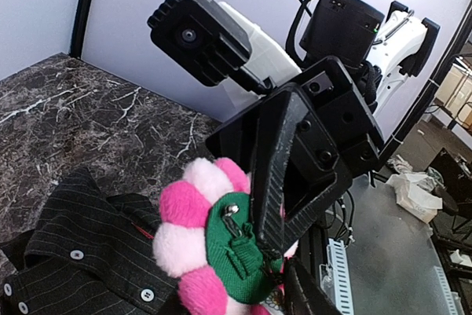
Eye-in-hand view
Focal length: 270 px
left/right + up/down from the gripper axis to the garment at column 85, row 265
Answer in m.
Move 0.120 metres left and 0.080 metres down.
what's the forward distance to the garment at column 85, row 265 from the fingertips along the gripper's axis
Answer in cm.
Still 5.0 centimetres.
